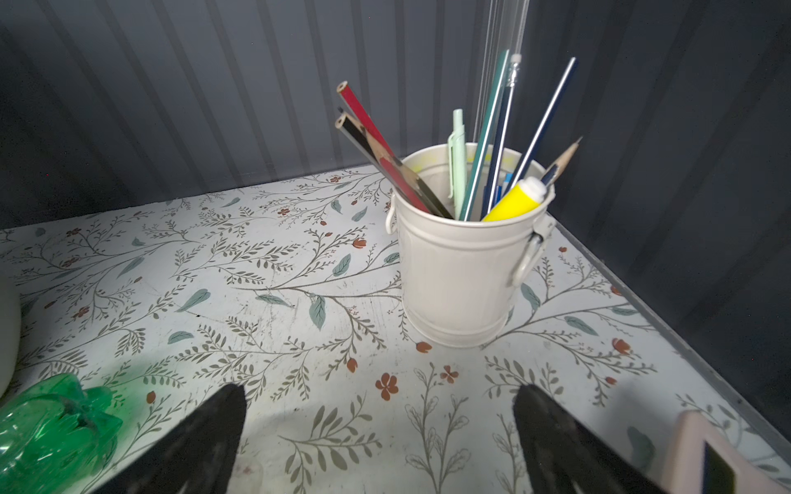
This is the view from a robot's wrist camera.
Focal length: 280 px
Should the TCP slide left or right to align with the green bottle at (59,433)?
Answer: left
